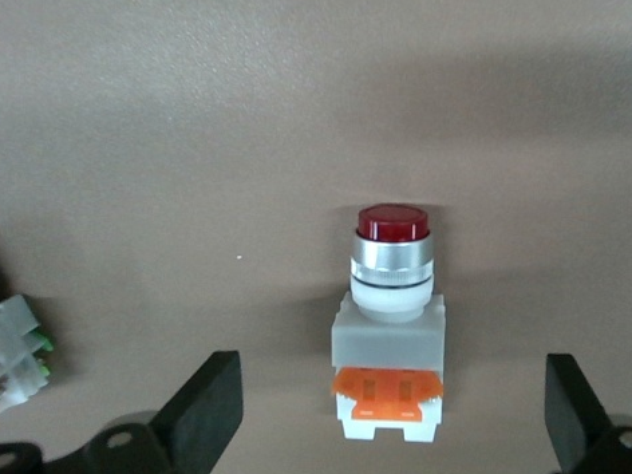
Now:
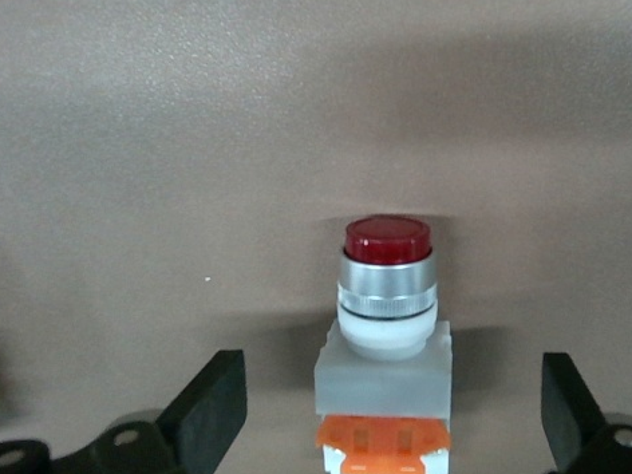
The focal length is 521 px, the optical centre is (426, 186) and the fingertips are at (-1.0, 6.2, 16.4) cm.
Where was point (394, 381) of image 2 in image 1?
[397, 340]
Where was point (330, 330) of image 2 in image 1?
[343, 299]
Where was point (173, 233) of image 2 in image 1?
[211, 218]
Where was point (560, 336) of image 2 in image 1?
[538, 309]
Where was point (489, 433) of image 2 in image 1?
[478, 392]
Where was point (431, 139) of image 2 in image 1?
[430, 141]
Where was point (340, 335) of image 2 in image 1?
[352, 302]
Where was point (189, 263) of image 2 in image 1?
[224, 243]
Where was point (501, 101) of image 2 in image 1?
[488, 109]
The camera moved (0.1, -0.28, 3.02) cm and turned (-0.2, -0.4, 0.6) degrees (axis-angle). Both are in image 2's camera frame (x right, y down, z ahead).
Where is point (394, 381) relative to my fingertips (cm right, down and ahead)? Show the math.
Match in image 1: (397, 340)
Lens distortion: small
Corrected for the turn = (397, 340) rotated by (0.2, 0.4, -0.6) degrees = (402, 338)
Disparity in y = 338 − 381 = -43 px
Pixels from centre = 338 − 186 = 152 px
Depth = (focal length × move down − pixels from centre × move ahead) / disparity = (521 × (-0.28) − 152 × 3.02) / (-43) = (-145.88 − 459.04) / (-43) = -604.92 / (-43) = 14.1 cm
Right of the camera = (x − centre x) × depth / focal length = (394 − 426) × 14.1 / 521 = -0.9 cm
Down from the camera = (y − centre y) × depth / focal length = (381 − 186) × 14.1 / 521 = 5.3 cm
Offset = (right, down, depth) − fingertips = (-0.9, 5.3, 14.1) − (-1.0, 6.2, 16.4) = (0.1, -0.9, -2.3) cm
Between the fingers? maybe
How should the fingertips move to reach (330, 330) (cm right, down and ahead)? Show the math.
Match in image 1: (343, 299)
Lens distortion: small
Corrected for the turn = (343, 299) rotated by (0.2, 0.4, -0.6) degrees = (348, 298)
Disparity in y = 298 − 330 = -32 px
Pixels from centre = 298 − 186 = 112 px
Depth = (focal length × move down − pixels from centre × move ahead) / disparity = (521 × (-0.28) − 112 × 3.02) / (-32) = (-145.88 − 338.24) / (-32) = -484.12 / (-32) = 15.1 cm
Right of the camera = (x − centre x) × depth / focal length = (330 − 426) × 15.1 / 521 = -2.8 cm
Down from the camera = (y − centre y) × depth / focal length = (330 − 186) × 15.1 / 521 = 4.2 cm
Offset = (right, down, depth) − fingertips = (-2.8, 4.2, 15.1) − (-1.0, 6.2, 16.4) = (-1.8, -2.0, -1.3) cm
Between the fingers? no
